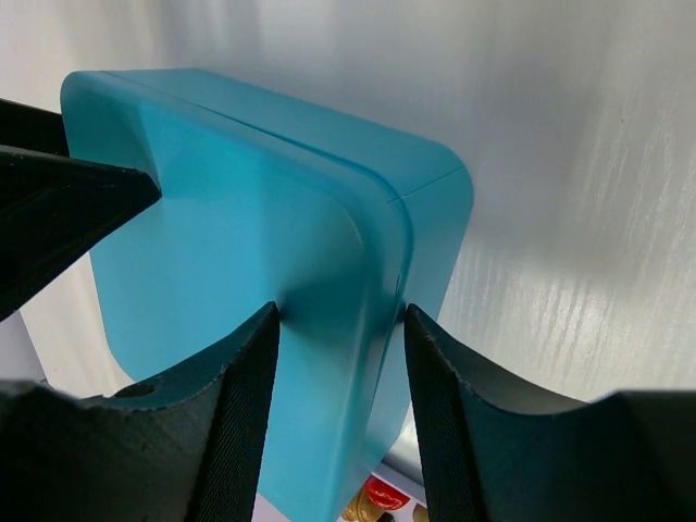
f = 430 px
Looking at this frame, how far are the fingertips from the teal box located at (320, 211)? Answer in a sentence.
The teal box located at (320, 211) lies roughly 4.5 cm from the fingertips.
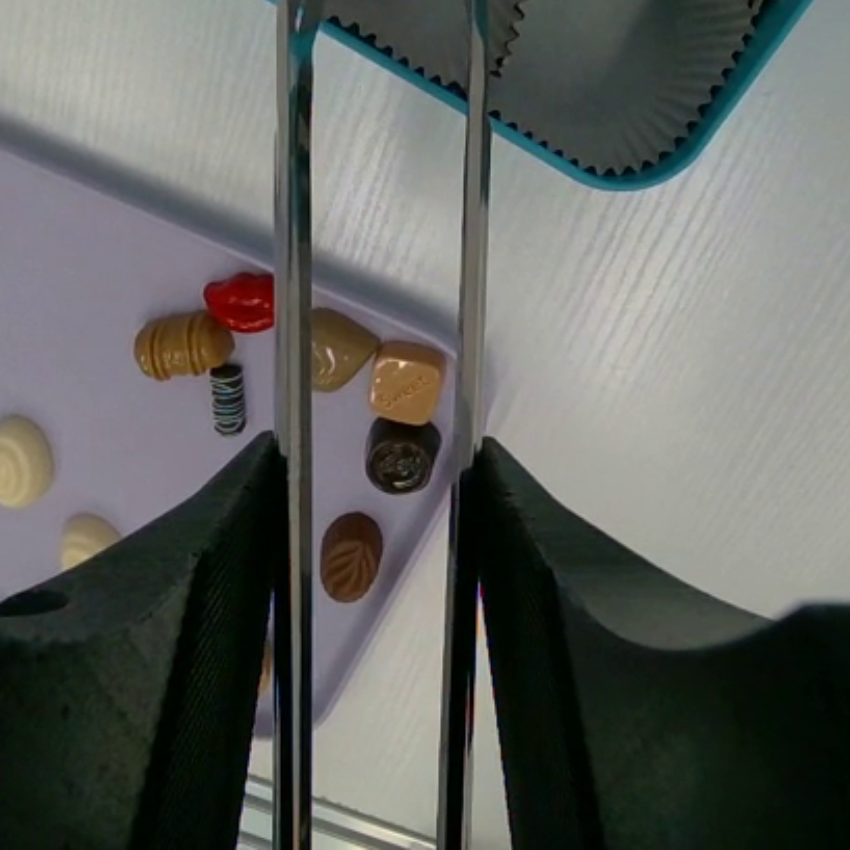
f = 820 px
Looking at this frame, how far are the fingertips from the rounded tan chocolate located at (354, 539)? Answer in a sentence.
The rounded tan chocolate located at (354, 539) lies roughly 16.7 cm from the fingertips.
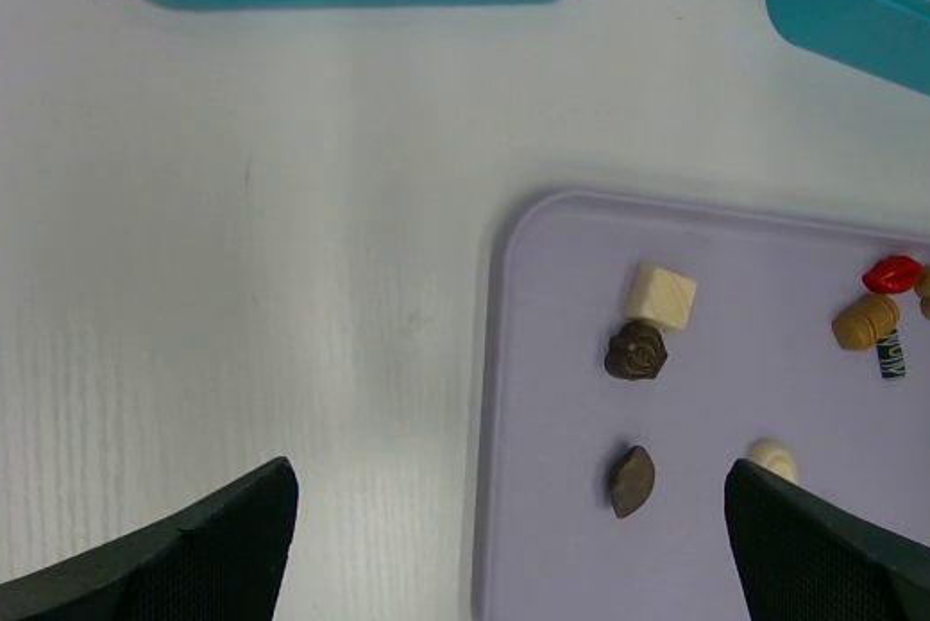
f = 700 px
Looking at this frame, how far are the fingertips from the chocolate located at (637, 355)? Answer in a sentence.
The chocolate located at (637, 355) lies roughly 17.0 cm from the fingertips.
